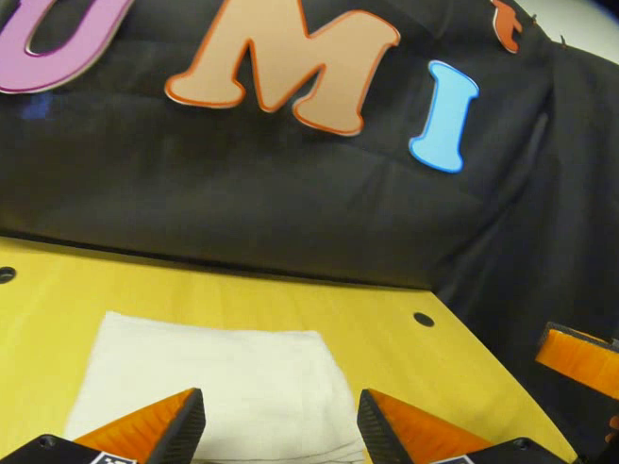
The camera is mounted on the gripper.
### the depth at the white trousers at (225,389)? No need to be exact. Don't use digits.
twenty-two centimetres

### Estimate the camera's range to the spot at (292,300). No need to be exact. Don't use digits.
forty centimetres

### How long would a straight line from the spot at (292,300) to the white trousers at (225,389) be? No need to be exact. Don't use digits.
nineteen centimetres

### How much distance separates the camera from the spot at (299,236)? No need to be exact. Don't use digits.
forty-one centimetres

